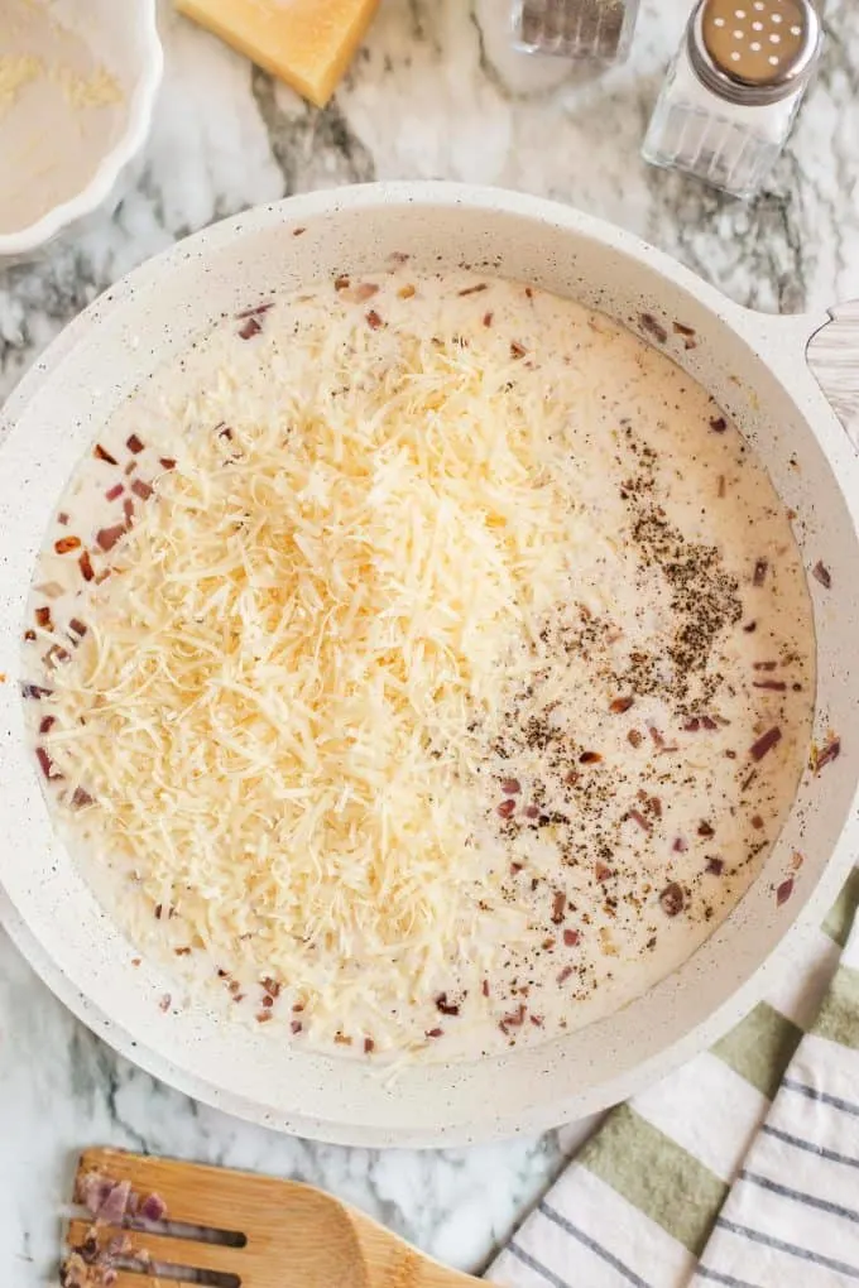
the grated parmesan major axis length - 205 mm
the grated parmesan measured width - 125 mm
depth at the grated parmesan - 618 mm
